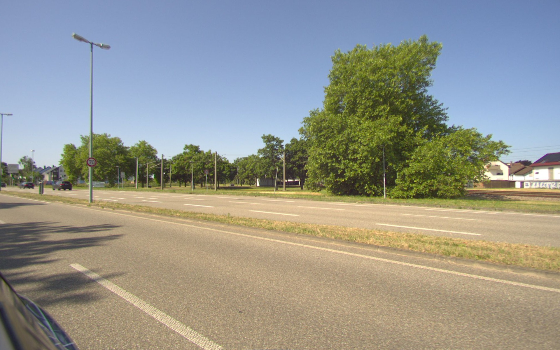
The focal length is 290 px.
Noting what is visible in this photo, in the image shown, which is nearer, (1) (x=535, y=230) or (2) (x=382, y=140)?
(1) (x=535, y=230)

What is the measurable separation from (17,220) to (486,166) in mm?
35952

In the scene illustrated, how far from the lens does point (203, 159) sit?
211 feet

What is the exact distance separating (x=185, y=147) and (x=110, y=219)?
6341 cm

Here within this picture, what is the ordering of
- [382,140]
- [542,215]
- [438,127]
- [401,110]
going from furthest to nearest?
[438,127]
[401,110]
[382,140]
[542,215]

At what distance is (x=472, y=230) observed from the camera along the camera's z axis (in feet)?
30.5

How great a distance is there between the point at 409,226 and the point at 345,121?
18785 millimetres

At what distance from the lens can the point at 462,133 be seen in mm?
27615

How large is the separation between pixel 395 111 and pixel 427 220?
68.7 feet

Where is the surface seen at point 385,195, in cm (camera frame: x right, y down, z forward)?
(1008, 194, 2677)

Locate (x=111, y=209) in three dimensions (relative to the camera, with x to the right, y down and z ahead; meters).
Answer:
(-8.09, 1.72, 14.36)

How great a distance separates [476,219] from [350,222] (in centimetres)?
562

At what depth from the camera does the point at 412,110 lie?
28993mm

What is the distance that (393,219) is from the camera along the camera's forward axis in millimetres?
11936

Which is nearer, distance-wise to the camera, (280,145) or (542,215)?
(542,215)

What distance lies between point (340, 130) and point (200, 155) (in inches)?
1950

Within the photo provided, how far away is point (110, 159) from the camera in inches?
3080

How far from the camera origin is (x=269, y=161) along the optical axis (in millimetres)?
66273

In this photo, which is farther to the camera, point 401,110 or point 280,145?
point 280,145

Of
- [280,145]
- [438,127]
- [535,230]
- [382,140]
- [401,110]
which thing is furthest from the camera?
[280,145]

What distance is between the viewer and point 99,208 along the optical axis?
49.8ft

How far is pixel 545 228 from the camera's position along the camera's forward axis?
9510mm

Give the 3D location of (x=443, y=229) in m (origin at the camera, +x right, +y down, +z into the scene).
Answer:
(5.37, 1.71, 9.32)
